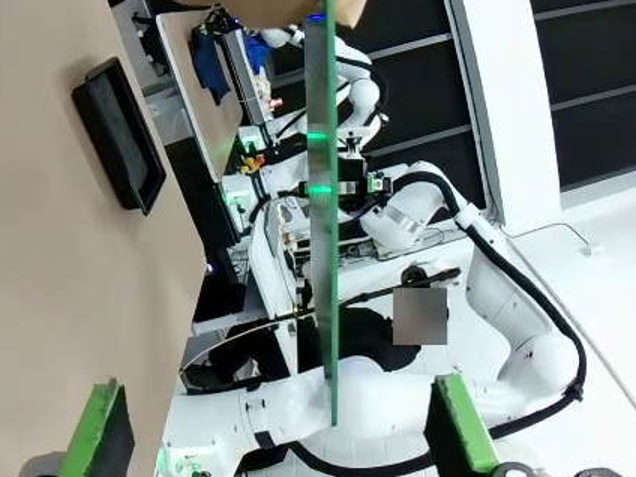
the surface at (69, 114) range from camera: 0.55m.
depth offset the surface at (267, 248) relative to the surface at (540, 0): -1.97m.
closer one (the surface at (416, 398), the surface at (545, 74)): The surface at (416, 398).
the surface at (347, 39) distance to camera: 4.44m.
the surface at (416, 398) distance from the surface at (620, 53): 5.03m.
